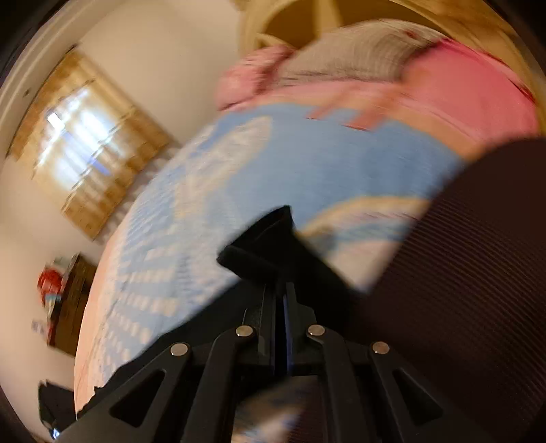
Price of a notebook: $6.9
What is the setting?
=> A bedroom
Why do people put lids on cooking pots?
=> A lid keeps heat and steam in, so food cooks faster.
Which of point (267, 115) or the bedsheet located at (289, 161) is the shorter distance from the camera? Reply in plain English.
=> Comparing point (267, 115) and the bedsheet located at (289, 161), the smaller distance from the camera belongs to the bedsheet located at (289, 161).
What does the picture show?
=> A tilted, blurry view of a bed with a colourful sheet and pillows, with a dark gripper in the foreground.
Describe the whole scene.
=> The view is tilted and shows a bed covered in a blue, white and pink sheet, with pillows at the far end. A black gripper reaches in from the bottom, and a large dark brown shape fills the lower right. Pale walls and a gold-and-white patterned area are blurred in the background.
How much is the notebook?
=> $6.9
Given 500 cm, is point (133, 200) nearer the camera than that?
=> Yes
